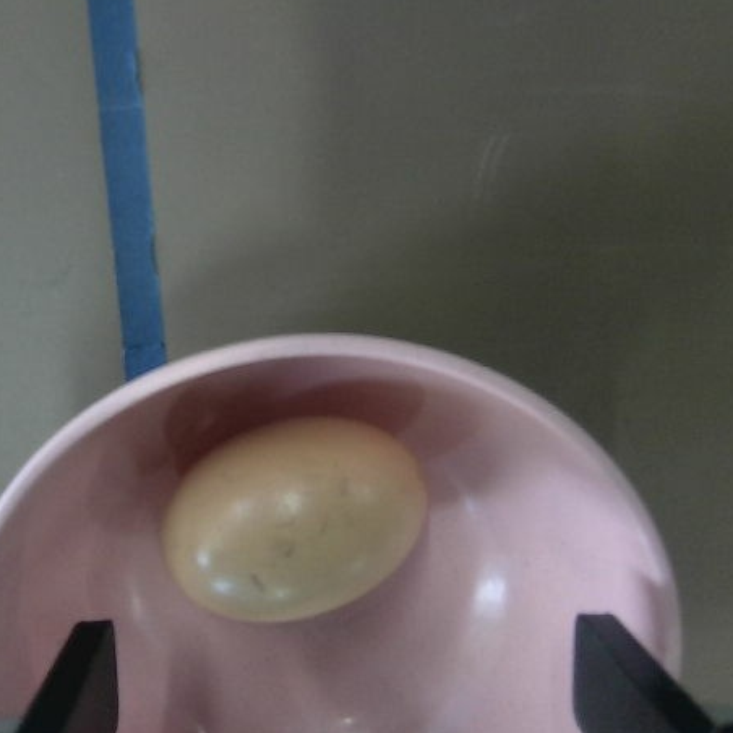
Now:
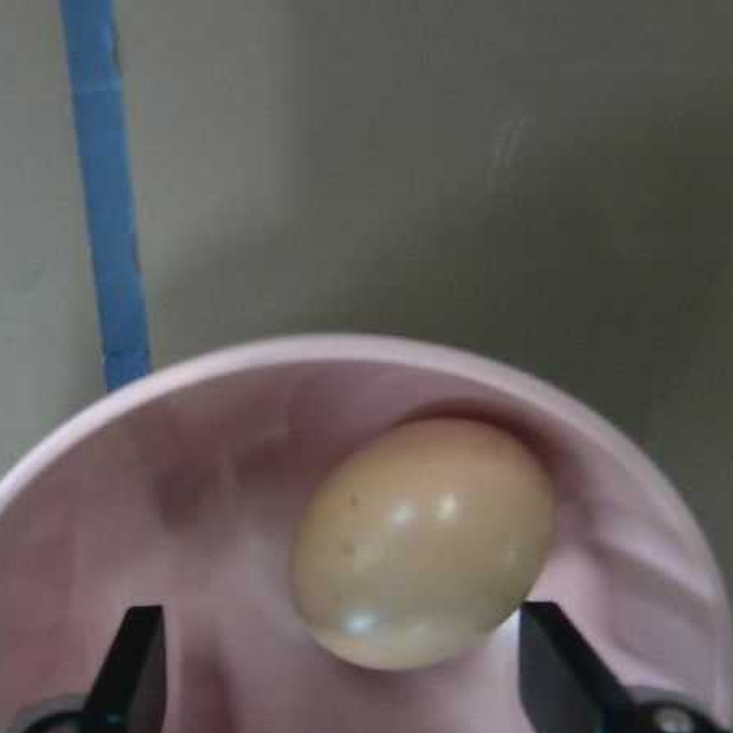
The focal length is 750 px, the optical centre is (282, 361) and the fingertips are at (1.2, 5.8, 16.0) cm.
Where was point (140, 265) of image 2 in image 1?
[158, 266]
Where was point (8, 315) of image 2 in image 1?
[38, 310]
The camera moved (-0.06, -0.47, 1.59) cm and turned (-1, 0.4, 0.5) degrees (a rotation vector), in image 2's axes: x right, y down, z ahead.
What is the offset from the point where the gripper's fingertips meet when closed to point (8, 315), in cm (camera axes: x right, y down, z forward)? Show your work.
Match in image 1: (38, 310)
Lens distortion: small
Without the rotation = (38, 310) rotated by (1, -0.4, -0.5) degrees = (31, 299)
Disparity in x = 31 − 8 = 23 px
Pixels from centre = 31 − 282 = -251 px
Depth = (focal length × move right − pixels from centre × move ahead) ÷ disparity = (750 × (-0.06) − (-251) × 1.59) ÷ 23 = (-45 − (-399.09)) ÷ 23 = 354.09 ÷ 23 = 15.4 cm
Right of the camera = (x − centre x) × depth ÷ focal length = (8 − 282) × 15.4 ÷ 750 = -5.6 cm
Down from the camera = (y − centre y) × depth ÷ focal length = (315 − 361) × 15.4 ÷ 750 = -0.9 cm
Offset = (right, down, depth) − fingertips = (-5.6, -0.9, 15.4) − (1.2, 5.8, 16.0) = (-6.8, -6.7, -0.6) cm
Between the fingers? no
